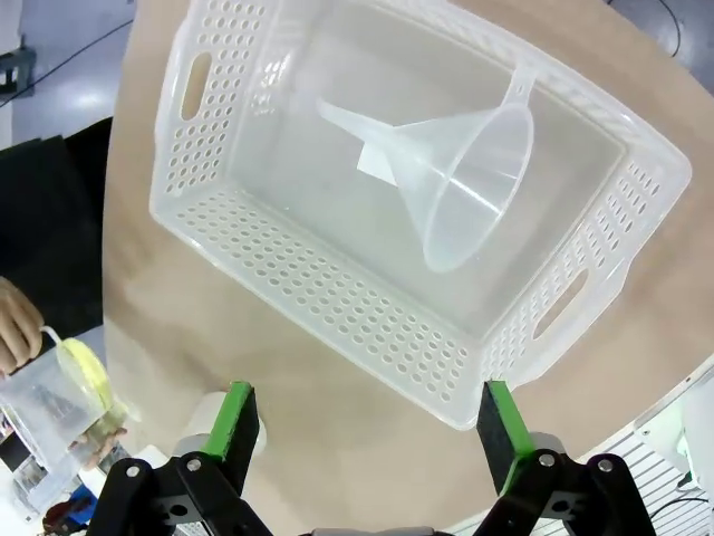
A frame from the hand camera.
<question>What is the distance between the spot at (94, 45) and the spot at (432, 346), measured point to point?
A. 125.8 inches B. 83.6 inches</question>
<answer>B. 83.6 inches</answer>
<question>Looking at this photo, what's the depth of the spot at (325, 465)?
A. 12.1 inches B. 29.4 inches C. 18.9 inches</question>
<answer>C. 18.9 inches</answer>
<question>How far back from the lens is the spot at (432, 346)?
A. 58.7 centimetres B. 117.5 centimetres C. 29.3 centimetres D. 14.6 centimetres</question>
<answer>C. 29.3 centimetres</answer>
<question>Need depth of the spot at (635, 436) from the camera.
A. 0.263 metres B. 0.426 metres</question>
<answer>B. 0.426 metres</answer>
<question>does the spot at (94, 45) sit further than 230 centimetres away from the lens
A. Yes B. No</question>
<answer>B. No</answer>
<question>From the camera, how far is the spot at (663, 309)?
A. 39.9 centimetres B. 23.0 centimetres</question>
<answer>B. 23.0 centimetres</answer>
